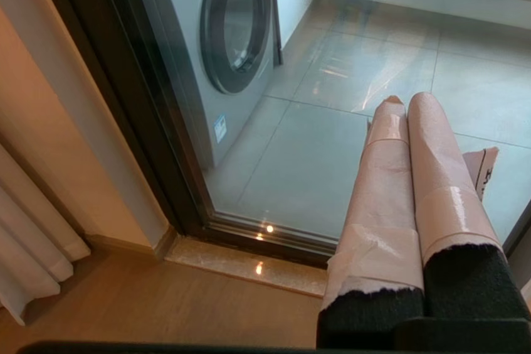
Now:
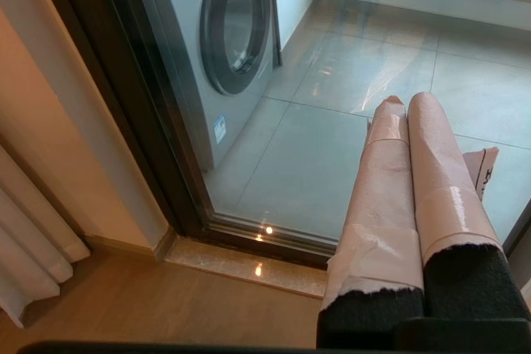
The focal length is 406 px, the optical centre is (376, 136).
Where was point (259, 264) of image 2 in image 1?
[260, 263]
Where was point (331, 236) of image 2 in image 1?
[331, 235]
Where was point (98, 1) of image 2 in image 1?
[98, 0]
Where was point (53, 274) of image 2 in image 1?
[54, 273]
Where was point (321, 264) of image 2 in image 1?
[322, 263]
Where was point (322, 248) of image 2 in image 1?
[322, 247]
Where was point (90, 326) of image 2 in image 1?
[91, 325]
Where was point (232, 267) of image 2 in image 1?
[232, 266]
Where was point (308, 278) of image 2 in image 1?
[308, 277]
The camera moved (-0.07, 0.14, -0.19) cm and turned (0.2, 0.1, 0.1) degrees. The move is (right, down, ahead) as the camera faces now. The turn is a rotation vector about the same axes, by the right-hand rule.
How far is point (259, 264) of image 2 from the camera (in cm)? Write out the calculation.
Same point in image 1: (260, 263)
Lens distortion: small
Corrected for the turn = (260, 263) rotated by (-0.2, -0.1, -0.1) degrees = (259, 265)
Parallax in y = 265 - 264 = 1 px, too small to triangulate
Depth by eye ≈ 126.1 cm
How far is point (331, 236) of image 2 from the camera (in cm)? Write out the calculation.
Same point in image 1: (331, 235)
Lens distortion: small
Corrected for the turn = (331, 235) rotated by (-0.2, -0.1, -0.1) degrees = (330, 237)
Parallax in x = 330 - 331 = -1 px, too small to triangulate
Depth by eye ≈ 124.7 cm
